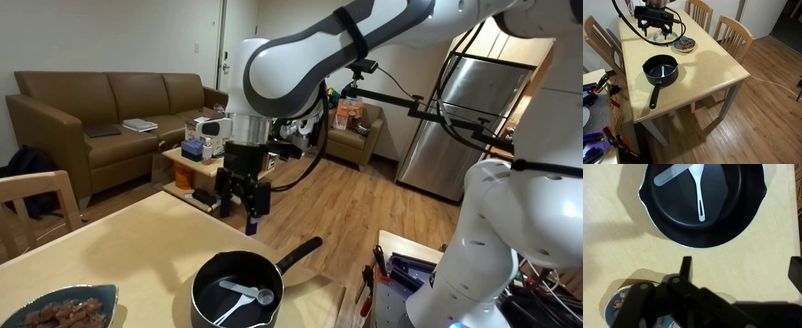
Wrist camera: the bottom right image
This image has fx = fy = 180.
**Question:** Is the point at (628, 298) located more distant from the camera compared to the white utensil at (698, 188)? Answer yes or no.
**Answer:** no

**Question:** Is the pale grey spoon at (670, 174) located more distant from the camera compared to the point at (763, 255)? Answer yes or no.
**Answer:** no

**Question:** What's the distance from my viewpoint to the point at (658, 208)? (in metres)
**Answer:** approx. 0.372 metres

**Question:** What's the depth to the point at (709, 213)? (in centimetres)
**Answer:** approx. 40.1 centimetres

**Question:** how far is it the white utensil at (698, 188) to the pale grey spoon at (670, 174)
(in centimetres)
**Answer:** approx. 6.1 centimetres

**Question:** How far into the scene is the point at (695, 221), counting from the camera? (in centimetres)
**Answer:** approx. 40.4 centimetres

